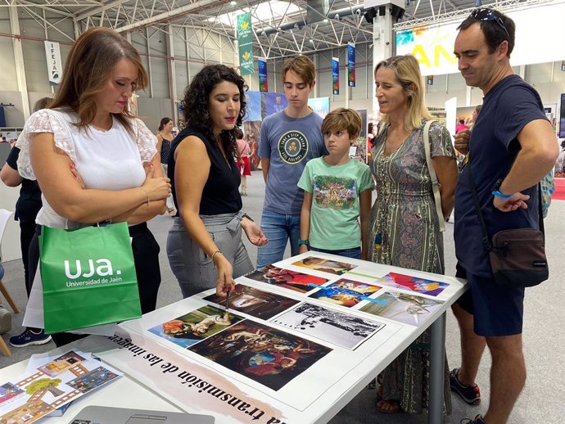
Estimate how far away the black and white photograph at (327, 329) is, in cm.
116.5
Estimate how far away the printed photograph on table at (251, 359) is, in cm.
102.1
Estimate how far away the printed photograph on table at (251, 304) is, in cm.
133.8
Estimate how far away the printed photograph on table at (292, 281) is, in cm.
156.3
